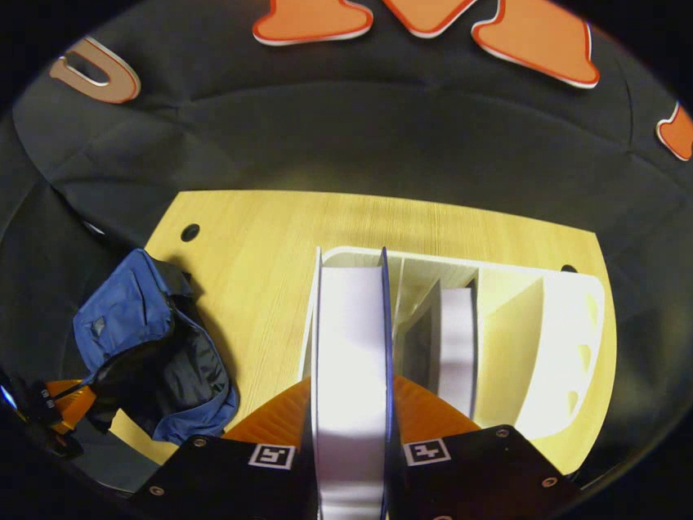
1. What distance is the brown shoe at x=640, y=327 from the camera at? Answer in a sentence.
There isn't a brown shoe in this view.
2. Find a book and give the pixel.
x=351, y=391
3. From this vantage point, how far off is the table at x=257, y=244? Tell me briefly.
About 20.6 inches from the camera.
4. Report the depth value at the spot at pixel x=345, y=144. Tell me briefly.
Depth: 14.9 inches.
